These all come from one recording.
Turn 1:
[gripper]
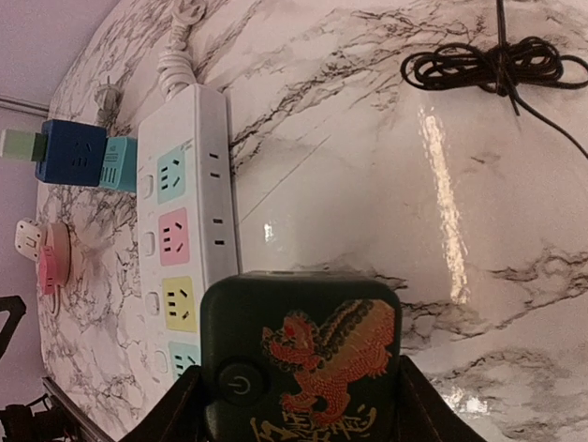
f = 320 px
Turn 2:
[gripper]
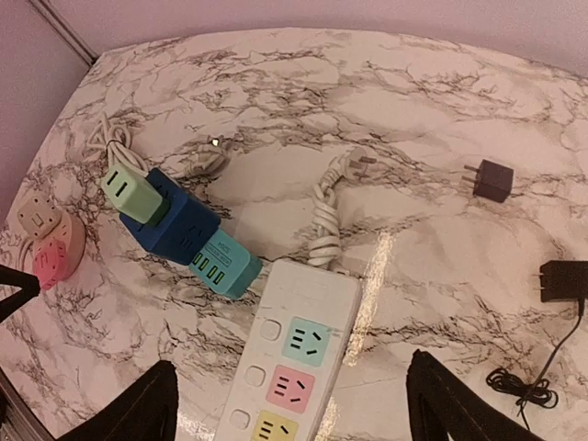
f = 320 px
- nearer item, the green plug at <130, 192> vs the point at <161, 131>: green plug at <130, 192>
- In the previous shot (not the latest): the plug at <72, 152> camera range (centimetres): 24.6
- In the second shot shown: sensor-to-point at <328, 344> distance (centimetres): 23.4
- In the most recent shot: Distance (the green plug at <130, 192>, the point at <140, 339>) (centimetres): 19.2
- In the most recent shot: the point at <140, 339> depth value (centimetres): 31.1
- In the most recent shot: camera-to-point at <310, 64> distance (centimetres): 39.5
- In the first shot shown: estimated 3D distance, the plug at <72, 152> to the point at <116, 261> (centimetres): 12.2
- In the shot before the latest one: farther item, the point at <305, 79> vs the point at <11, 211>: point at <11, 211>
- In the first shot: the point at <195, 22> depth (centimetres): 25.1
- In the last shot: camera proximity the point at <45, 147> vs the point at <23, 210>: point at <23, 210>
